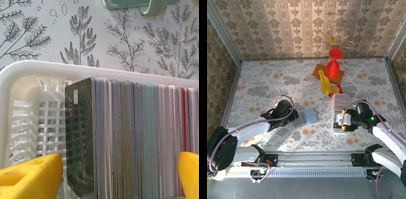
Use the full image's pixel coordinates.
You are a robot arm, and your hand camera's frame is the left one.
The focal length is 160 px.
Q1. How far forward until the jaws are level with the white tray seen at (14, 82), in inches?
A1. 1.0

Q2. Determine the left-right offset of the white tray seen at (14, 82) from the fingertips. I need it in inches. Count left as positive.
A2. +2.6

